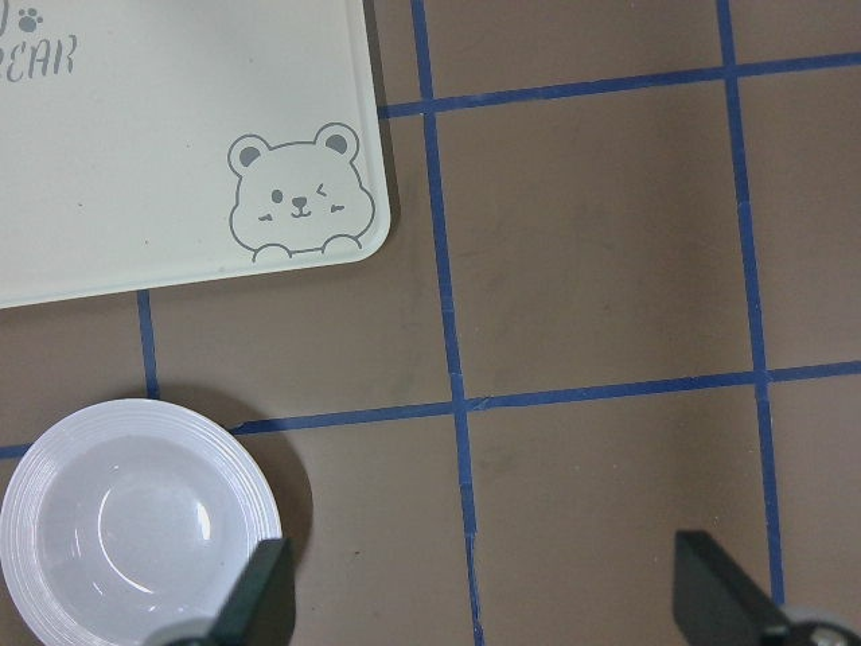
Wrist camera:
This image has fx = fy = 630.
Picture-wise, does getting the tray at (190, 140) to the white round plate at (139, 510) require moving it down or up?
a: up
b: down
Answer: b
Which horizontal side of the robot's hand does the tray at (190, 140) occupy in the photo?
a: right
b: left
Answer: b
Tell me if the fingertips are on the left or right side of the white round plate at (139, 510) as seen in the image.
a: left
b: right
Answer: b
